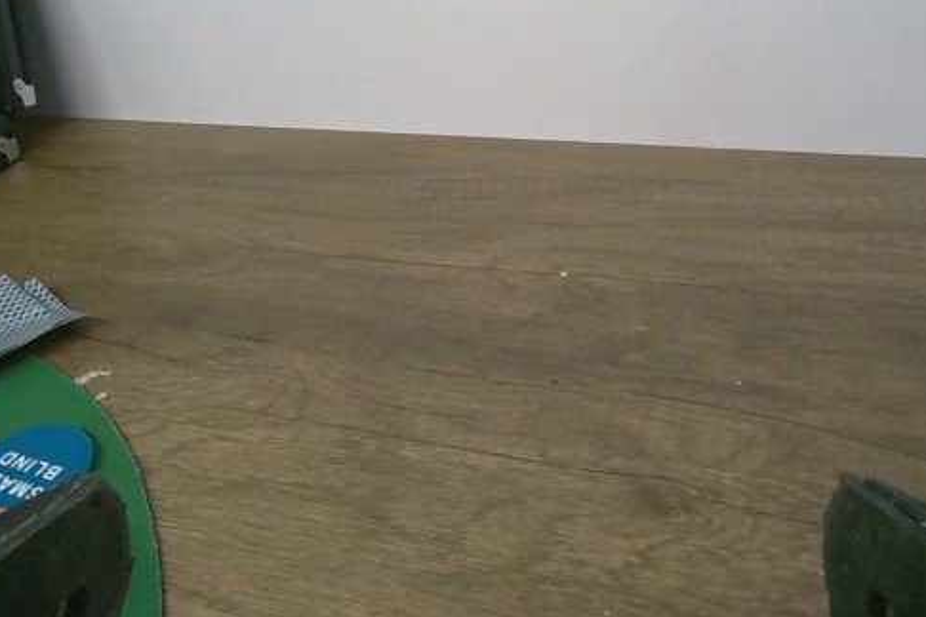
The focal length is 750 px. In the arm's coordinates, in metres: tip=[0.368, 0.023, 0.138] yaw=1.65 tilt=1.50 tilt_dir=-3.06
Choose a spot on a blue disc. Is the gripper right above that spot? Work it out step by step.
Blue disc: at (33, 459)
Where the gripper would land: below the picture
Offset right in the picture ≈ -0.168 m
Offset up in the picture ≈ 0.132 m
Picture right, in the arm's axes = (cos(yaw), sin(yaw)) = (cos(1.65), sin(1.65)) = (-0.079, 0.997)
Picture up, in the arm's axes = (-sin(yaw), cos(yaw)) = (-0.997, -0.079)
Move = offset right × picture right + offset up × picture up = -0.168 × (-0.079, 0.997) + 0.132 × (-0.997, -0.079) = (-0.118, -0.178) m
Target = tip + move = (0.368, 0.023) + (-0.118, -0.178) = (0.250, -0.155) m
Distance to move = √((-0.118)² + (-0.178)²) = 0.214 m
Lined up (within 0.02 m)? 0.214 ≥ 0.02, so no
